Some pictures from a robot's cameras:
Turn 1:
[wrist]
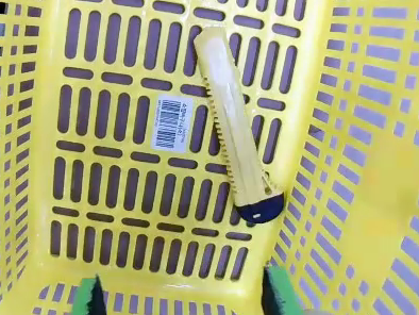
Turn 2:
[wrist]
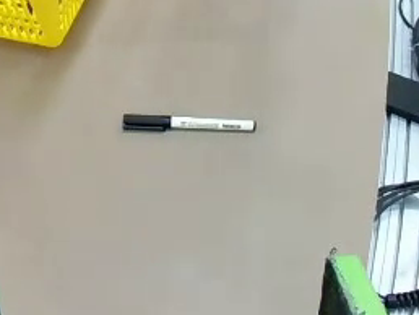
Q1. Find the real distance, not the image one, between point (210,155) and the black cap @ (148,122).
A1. approx. 7.2 centimetres

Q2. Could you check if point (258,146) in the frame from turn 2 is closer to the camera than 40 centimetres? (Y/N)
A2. N

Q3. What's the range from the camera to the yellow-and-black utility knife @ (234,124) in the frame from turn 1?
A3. approx. 26.2 centimetres

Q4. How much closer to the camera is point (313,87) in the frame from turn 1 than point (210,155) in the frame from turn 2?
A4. 32.2 centimetres

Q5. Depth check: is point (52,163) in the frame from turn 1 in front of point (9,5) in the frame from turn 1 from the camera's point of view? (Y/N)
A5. N

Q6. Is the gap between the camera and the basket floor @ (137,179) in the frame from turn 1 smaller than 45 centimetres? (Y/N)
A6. Y

